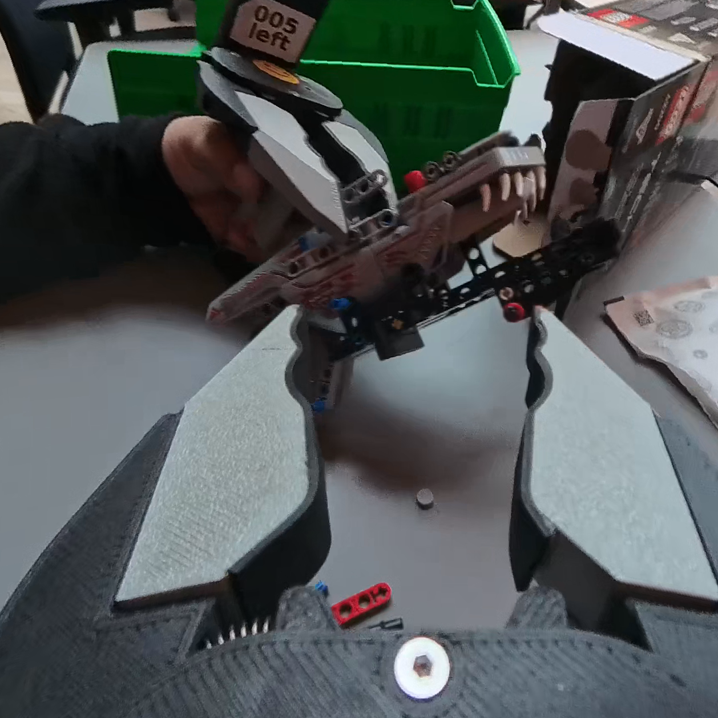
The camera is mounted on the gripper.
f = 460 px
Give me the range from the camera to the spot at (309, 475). The spot at (309, 475) lies at roughly 8.0 cm from the camera.
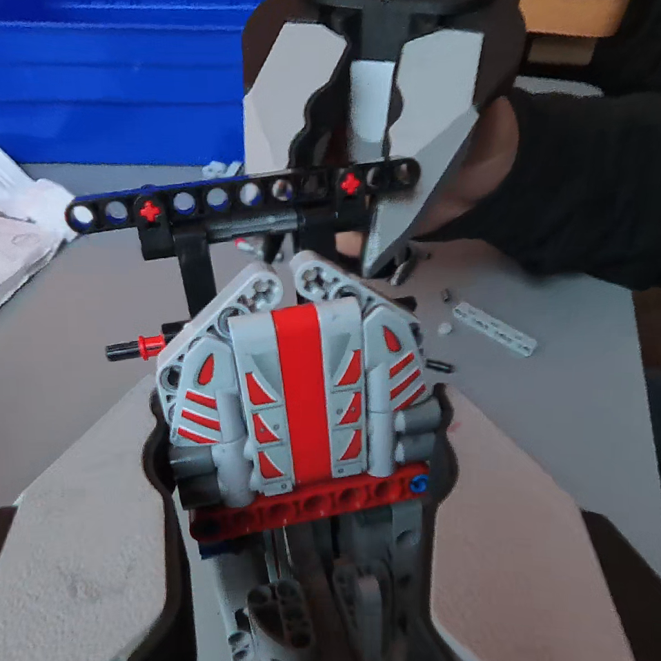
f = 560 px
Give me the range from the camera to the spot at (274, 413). The spot at (274, 413) lies at roughly 10.8 cm from the camera.
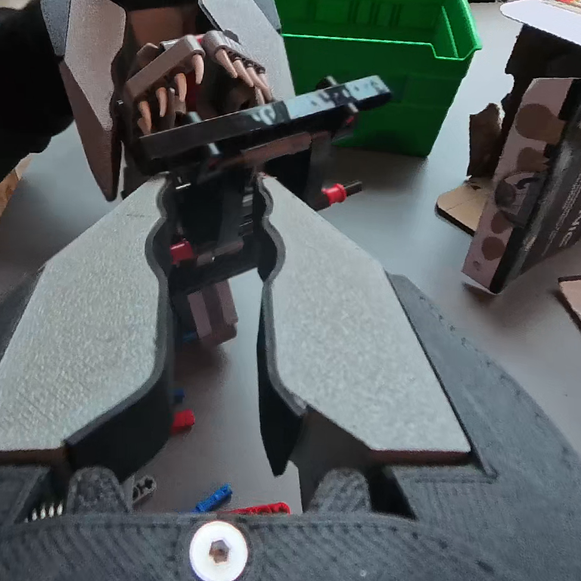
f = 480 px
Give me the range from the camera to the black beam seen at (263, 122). The black beam seen at (263, 122) lies at roughly 13.2 cm from the camera.
